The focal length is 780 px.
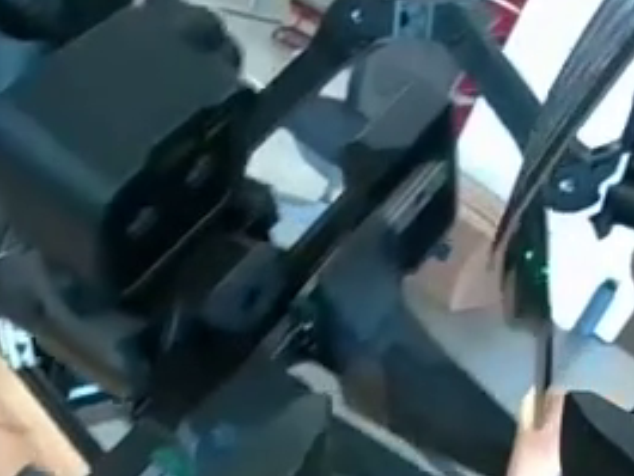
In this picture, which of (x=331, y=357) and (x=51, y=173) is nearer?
(x=51, y=173)

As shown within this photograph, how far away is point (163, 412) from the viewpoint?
17.4cm

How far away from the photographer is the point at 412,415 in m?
0.184

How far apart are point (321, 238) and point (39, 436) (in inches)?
20.60

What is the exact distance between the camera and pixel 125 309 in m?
0.183

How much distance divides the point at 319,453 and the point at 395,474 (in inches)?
3.41

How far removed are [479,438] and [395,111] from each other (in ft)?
0.325

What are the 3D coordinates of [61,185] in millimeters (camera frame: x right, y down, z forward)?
(-51, -10, 160)

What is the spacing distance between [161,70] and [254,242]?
0.159 ft

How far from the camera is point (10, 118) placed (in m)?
0.160

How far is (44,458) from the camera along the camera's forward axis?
0.627 m

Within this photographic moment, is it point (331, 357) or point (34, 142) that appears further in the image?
point (331, 357)

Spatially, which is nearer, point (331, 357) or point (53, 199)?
point (53, 199)

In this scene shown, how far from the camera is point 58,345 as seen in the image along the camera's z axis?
20.1 cm

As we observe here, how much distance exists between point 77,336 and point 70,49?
0.067 meters

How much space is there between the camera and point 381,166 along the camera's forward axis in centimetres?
22.3

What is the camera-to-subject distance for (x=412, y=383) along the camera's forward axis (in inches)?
7.28

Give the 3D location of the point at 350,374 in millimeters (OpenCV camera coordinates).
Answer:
(9, 35, 197)

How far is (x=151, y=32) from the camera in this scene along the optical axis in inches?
6.93

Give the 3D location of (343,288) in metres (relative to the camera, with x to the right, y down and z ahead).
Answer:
(0.007, 0.013, 0.192)

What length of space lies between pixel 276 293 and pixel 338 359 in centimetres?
2.3
